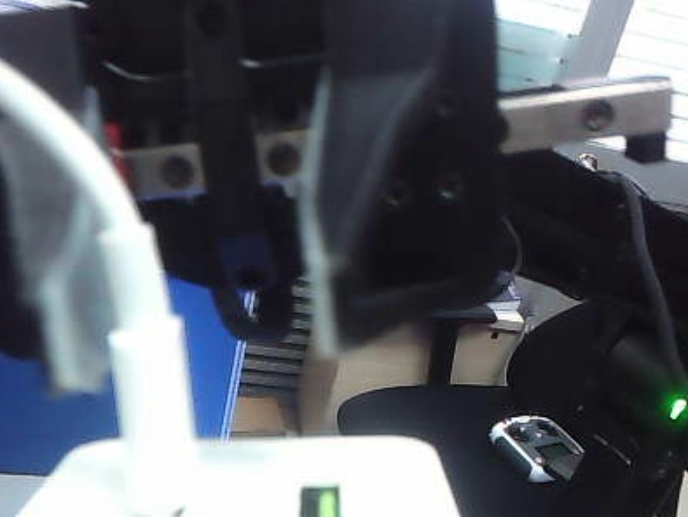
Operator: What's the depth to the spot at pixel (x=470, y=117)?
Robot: 150 mm
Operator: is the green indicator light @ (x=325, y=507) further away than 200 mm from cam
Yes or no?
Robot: No
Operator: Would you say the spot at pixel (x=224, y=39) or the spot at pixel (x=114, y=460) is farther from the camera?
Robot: The spot at pixel (x=224, y=39)
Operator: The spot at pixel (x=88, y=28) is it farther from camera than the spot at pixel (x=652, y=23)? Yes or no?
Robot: No
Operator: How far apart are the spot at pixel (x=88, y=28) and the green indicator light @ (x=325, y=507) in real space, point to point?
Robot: 104 mm
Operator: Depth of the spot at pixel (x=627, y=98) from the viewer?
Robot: 169 mm
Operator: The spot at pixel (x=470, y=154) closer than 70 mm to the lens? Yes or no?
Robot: No
